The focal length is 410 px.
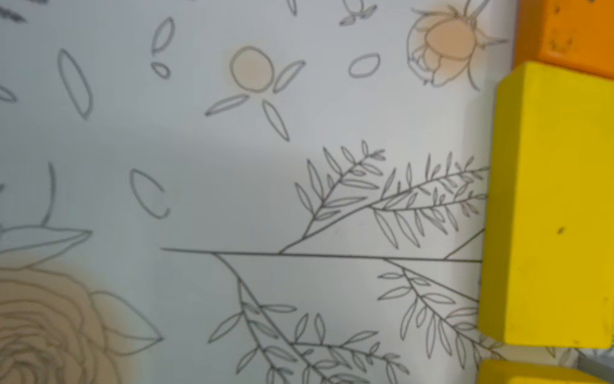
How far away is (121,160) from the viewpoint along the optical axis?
0.098m

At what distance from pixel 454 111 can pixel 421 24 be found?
2.1 cm

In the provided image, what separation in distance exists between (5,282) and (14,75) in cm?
3.8

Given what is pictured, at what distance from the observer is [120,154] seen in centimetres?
9.8

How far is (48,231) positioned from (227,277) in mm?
35

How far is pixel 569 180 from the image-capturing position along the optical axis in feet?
0.282

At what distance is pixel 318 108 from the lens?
0.101 metres

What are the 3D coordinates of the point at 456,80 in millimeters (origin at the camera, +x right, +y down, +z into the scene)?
(38, -26, 103)

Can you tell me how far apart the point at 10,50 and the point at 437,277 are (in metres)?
0.099

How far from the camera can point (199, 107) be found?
0.100m

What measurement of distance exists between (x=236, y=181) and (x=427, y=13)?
60 millimetres

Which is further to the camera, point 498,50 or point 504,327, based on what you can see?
point 498,50

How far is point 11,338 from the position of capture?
9.3cm

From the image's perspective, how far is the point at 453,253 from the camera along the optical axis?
9.8 cm

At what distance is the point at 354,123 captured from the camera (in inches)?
3.95

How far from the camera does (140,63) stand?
10.0 cm

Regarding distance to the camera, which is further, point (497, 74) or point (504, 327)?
point (497, 74)

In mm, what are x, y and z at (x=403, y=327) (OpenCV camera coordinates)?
(24, 31, 95)

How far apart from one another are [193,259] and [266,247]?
15mm

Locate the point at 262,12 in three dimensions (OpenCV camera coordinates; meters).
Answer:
(-0.009, -0.037, 0.103)
